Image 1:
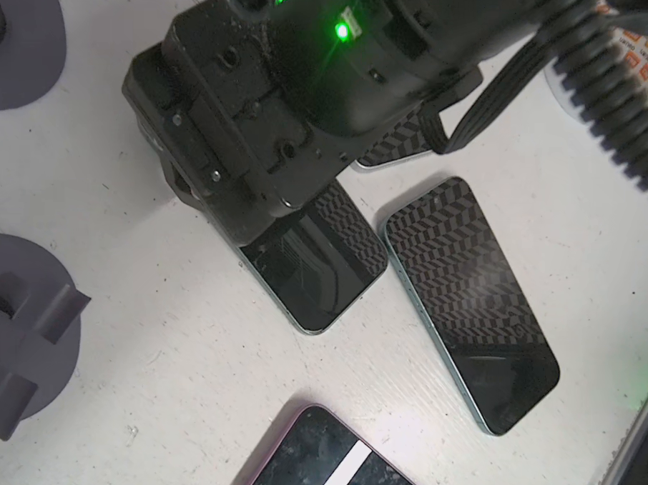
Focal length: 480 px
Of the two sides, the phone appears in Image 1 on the right.
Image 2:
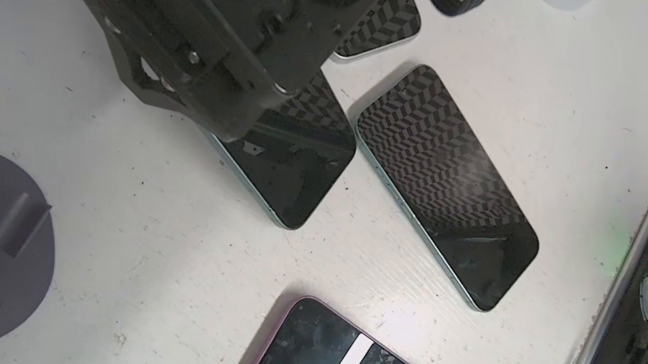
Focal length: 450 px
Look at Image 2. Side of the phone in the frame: right.
